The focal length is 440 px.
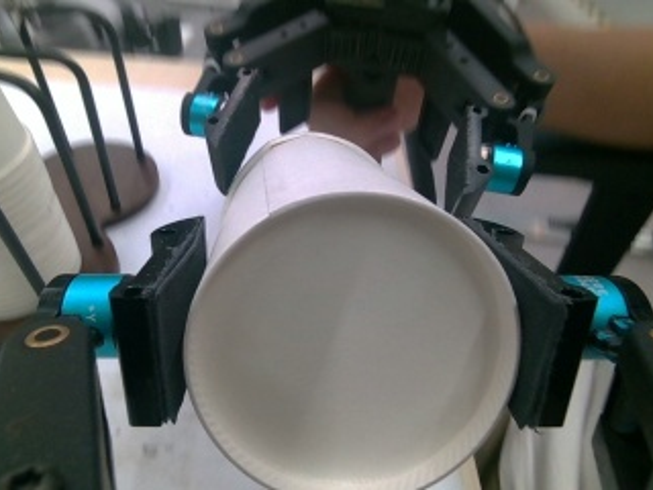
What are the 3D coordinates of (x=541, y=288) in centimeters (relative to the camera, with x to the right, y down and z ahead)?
(3.6, 0.7, 7.7)

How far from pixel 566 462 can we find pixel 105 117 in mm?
485

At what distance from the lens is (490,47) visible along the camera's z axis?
0.173 meters

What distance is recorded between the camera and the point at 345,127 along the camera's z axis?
0.214m

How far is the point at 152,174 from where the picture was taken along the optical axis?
36.0cm

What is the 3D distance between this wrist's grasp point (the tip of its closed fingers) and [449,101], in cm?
9.7

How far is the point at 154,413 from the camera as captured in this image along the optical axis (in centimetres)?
7.6

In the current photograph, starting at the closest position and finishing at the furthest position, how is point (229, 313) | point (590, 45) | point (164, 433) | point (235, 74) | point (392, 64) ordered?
point (229, 313) → point (235, 74) → point (392, 64) → point (164, 433) → point (590, 45)

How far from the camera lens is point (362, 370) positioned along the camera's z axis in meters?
0.076

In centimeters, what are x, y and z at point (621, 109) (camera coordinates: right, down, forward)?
(19.5, -9.0, 30.8)

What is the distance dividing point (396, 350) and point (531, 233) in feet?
4.816

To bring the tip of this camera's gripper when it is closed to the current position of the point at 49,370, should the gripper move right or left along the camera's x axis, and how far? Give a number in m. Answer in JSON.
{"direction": "left", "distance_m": 0.038}

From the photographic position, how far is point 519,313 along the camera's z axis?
0.078 m

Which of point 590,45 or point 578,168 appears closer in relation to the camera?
point 590,45

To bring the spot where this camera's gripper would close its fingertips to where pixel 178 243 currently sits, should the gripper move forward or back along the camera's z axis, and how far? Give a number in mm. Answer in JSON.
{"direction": "back", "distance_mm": 25}

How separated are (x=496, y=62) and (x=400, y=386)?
0.142 metres

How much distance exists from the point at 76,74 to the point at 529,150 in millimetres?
243

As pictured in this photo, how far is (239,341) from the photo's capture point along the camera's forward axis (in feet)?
0.235

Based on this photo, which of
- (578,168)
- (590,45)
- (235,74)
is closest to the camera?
(235,74)

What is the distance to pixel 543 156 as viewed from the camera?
0.362 meters

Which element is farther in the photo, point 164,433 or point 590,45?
point 590,45

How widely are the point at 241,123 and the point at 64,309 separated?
0.323ft

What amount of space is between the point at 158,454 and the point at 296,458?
181mm

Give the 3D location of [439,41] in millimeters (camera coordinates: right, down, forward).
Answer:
(43, -78, 173)

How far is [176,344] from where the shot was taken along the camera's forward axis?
8.0 centimetres

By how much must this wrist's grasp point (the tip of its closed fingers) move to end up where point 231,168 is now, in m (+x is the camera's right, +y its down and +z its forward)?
(-0.033, -0.034, 0.037)

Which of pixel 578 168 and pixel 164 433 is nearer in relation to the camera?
pixel 164 433
